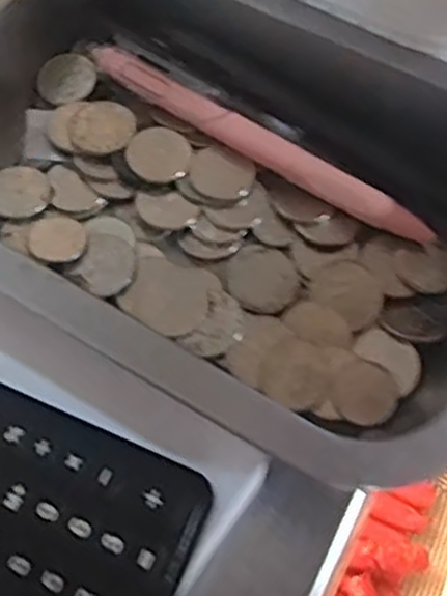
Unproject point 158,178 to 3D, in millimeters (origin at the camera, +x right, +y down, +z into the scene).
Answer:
(-23, -41, 268)

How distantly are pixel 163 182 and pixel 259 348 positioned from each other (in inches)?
2.65

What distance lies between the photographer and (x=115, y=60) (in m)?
0.274

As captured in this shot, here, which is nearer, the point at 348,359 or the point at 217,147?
the point at 348,359

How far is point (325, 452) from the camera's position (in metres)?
0.199

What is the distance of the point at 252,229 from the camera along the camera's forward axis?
26.7cm

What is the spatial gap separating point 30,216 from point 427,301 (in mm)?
136

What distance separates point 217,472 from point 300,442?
28 mm

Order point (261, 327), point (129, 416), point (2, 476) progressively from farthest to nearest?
point (261, 327)
point (129, 416)
point (2, 476)

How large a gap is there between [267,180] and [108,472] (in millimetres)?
116

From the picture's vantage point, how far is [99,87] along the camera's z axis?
0.286m

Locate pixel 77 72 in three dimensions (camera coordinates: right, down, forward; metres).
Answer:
(-0.055, -0.085, 0.288)

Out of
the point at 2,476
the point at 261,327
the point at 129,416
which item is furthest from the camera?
the point at 261,327

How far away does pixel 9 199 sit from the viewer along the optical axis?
26.5cm

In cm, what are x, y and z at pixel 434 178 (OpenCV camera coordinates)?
(7.1, -4.1, 26.1)

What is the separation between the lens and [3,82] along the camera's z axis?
288 millimetres

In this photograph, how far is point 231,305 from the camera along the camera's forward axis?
0.252 m

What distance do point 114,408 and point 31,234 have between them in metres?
0.070

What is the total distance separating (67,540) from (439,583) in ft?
2.071

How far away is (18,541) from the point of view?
19.8 centimetres

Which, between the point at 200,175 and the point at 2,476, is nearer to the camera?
the point at 2,476

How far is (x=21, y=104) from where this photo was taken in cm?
28.6

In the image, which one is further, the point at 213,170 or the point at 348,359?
the point at 213,170
